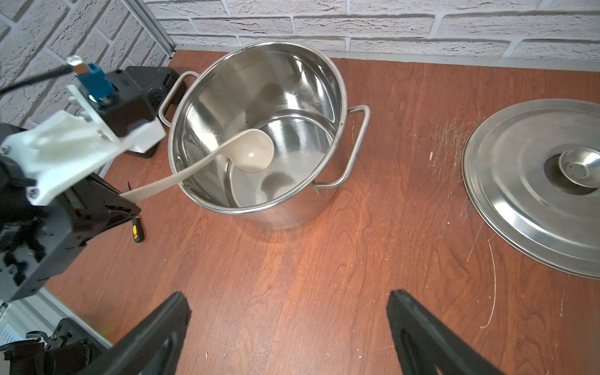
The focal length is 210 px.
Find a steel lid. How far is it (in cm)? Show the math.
Pixel: (538, 206)
Edges: (531, 100), (531, 256)
Span in the image = 256 − 100 = 156 px
Real span ≈ 24.6 cm
Distance = focal length × real span ÷ span in the image = 210 × 24.6 ÷ 156 = 33.1 cm
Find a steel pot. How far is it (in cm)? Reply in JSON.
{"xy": [273, 87], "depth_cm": 40.7}
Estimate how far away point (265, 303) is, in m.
0.362
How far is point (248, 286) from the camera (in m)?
0.378
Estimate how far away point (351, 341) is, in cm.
31.6
